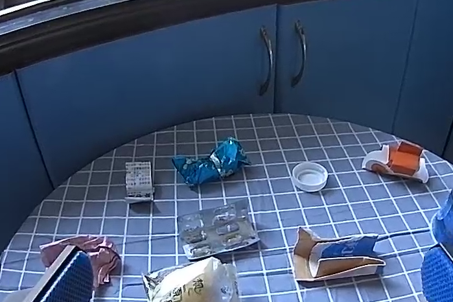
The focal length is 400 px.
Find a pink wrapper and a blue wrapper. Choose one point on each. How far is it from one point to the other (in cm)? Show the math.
Pink wrapper: at (104, 258), depth: about 33.5 cm
Blue wrapper: at (212, 161), depth: about 43.8 cm
Difference in the image plane: about 12.3 cm
Depth difference = 43.8 - 33.5 = 10.3 cm
Distance = sqrt(difference in the image plane^2 + depth difference^2) = sqrt(12.3^2 + 10.3^2) = 16.0 cm
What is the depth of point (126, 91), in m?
0.481
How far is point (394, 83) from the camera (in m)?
0.836
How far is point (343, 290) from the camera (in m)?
0.336
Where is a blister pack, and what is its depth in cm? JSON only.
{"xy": [218, 229], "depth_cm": 38.1}
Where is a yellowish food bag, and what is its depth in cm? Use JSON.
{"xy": [191, 294], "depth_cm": 28.9}
